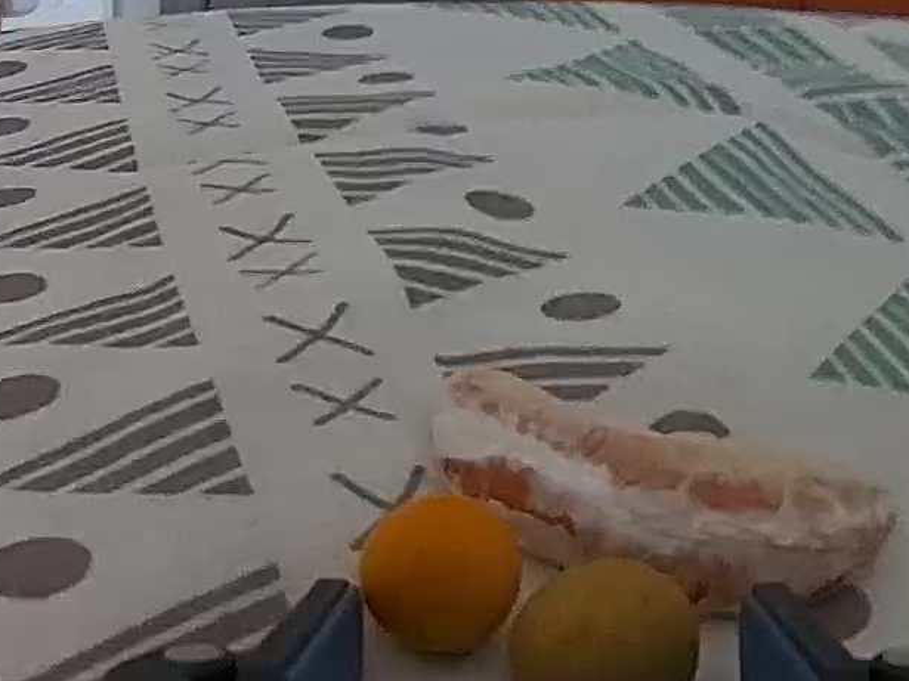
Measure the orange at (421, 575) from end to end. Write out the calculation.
Physical size ≈ 2.4 cm
Opposite edges: (359, 575), (521, 575)
Size in pixels = 521 − 359 = 162 px
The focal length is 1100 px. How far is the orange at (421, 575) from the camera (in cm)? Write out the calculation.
Distance = focal length × physical size / size in pixels = 1100 × 2.4 / 162 = 16.3 cm
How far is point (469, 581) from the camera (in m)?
0.161
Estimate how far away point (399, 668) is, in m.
0.164
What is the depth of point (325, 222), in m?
0.265
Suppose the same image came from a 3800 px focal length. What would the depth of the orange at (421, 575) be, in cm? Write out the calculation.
Distance = focal length × physical size / size in pixels = 3800 × 2.4 / 162 = 56.3 cm
